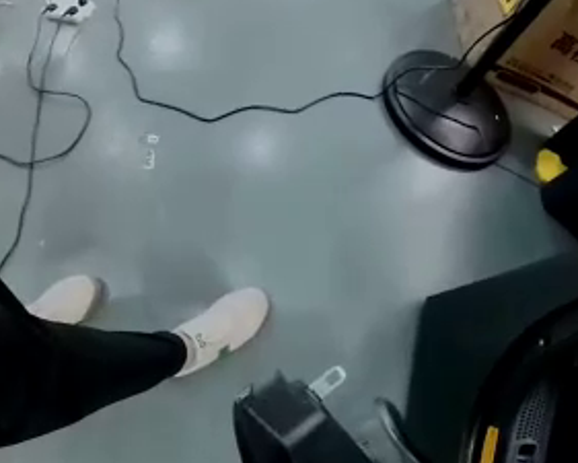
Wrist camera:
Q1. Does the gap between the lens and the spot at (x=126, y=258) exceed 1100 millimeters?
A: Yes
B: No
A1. B

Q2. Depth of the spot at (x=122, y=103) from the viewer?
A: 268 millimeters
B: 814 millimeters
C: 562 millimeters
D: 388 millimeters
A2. B

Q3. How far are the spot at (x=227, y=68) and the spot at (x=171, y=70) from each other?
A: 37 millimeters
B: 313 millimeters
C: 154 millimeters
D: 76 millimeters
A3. C

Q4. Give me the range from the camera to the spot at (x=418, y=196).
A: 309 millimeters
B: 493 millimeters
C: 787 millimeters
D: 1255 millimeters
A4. C

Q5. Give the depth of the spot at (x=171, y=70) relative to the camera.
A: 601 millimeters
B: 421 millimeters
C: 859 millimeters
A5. C

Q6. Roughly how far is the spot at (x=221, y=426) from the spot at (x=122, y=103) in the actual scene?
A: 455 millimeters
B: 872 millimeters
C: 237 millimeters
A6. B

